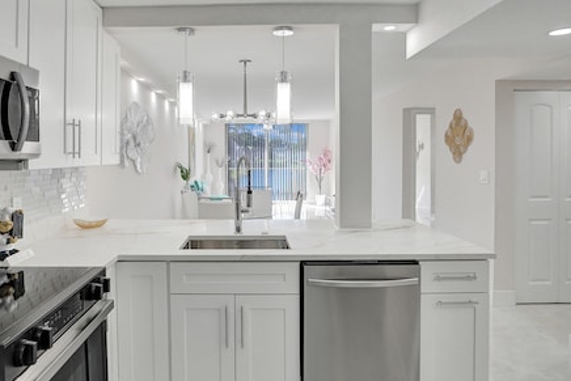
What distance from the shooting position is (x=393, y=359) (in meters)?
2.45

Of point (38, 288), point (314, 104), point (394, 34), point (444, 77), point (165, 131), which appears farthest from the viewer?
point (314, 104)

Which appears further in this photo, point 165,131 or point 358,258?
point 165,131

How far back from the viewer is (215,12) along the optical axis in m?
2.90

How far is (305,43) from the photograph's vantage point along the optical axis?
393 centimetres

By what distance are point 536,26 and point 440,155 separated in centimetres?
322

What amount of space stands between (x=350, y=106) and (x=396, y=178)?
4.34m

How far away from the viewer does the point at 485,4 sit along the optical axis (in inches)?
85.5

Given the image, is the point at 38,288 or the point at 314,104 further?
the point at 314,104

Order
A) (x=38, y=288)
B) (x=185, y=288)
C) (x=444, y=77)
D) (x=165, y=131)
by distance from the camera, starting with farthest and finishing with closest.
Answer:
(x=165, y=131) > (x=444, y=77) > (x=185, y=288) > (x=38, y=288)

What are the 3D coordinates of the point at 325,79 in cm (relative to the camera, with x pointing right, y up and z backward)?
(49, 141, -595)

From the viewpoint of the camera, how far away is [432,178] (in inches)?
240

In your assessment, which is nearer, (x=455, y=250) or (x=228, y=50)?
(x=455, y=250)

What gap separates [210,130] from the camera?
12397 millimetres

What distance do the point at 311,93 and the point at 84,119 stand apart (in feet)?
16.6

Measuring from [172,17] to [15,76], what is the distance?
4.86 ft

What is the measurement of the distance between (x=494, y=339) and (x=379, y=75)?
3287 mm

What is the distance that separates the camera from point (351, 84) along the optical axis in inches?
119

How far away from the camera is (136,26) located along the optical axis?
114 inches

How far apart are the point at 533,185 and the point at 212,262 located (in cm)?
335

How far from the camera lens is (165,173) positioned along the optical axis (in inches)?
271

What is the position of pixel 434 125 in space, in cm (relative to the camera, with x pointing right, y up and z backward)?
(182, 82, -601)

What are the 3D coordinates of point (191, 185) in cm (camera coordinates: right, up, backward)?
(-173, 10, -860)
